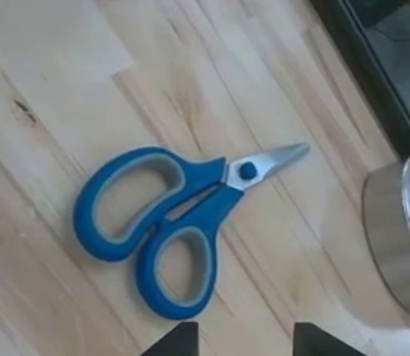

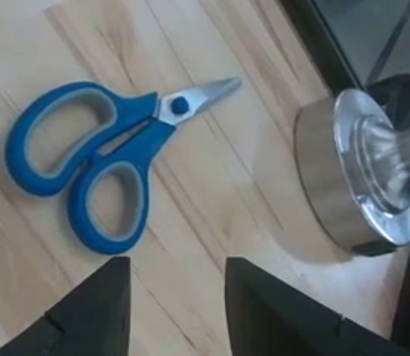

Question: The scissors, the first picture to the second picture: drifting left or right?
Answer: left

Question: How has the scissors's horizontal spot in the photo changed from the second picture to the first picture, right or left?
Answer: right

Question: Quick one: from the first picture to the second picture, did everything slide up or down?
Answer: up

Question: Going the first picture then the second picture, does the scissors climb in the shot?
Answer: yes

